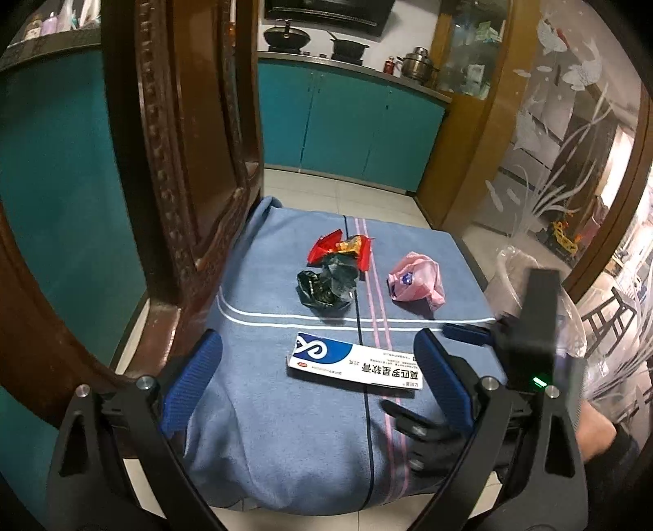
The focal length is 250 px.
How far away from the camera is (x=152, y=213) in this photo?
0.12 m

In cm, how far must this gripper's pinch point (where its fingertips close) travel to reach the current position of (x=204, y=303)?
10.6

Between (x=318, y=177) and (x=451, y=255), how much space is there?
1.31 m

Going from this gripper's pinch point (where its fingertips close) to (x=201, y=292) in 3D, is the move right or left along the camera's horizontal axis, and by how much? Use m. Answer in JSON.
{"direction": "left", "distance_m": 0.091}

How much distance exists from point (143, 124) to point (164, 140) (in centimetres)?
2.1

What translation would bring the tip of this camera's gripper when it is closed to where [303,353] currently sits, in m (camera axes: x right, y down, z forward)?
(-0.013, 0.052, 0.093)

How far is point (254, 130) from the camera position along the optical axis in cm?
30.5

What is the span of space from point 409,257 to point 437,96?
1469 mm

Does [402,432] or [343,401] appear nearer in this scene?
[402,432]

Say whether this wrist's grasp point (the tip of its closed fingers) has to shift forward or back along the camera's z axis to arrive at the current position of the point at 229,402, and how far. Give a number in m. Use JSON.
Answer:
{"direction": "forward", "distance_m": 0.048}

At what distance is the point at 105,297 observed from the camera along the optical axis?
458mm

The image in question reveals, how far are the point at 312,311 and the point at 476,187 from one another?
1.17m

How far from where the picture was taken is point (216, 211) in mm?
213

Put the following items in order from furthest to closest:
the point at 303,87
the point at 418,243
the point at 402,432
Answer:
the point at 303,87
the point at 418,243
the point at 402,432

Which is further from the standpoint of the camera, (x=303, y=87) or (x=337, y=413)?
(x=303, y=87)

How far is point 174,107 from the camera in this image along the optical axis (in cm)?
11.9

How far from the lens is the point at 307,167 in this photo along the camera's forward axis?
61.06 inches

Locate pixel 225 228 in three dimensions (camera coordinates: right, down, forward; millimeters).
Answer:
(-90, -33, 229)

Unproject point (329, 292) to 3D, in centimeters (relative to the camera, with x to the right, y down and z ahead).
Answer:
(1.3, 3.3, 26.5)

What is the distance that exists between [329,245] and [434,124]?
58.57 inches

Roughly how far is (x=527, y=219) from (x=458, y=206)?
1.641 feet

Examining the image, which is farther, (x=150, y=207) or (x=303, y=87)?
(x=303, y=87)

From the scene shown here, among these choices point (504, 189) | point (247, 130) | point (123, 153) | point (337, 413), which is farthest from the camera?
point (504, 189)

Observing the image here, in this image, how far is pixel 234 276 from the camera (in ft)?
0.96

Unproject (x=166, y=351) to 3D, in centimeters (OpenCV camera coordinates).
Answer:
(-9.3, 5.5, 12.6)

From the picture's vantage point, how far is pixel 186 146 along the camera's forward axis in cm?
14.6

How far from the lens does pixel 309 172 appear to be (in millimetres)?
1579
